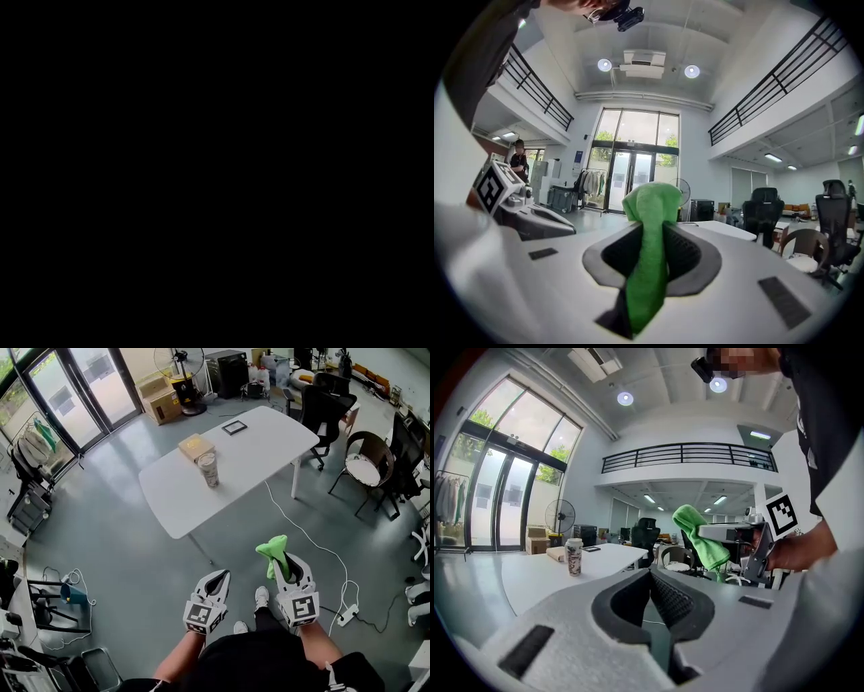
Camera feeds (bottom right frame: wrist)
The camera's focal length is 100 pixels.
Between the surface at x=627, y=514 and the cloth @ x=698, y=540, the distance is 20.2 ft.
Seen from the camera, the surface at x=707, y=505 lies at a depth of 17.2 ft.
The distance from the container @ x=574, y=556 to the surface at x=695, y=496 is 15.6 ft.
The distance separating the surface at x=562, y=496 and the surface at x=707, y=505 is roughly 21.4 ft.
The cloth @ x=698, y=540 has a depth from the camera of 0.6 ft.
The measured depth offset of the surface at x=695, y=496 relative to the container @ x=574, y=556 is 12.7 ft.
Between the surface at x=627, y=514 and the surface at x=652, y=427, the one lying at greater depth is the surface at x=627, y=514.
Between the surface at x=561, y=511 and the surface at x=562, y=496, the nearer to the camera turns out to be the surface at x=561, y=511.
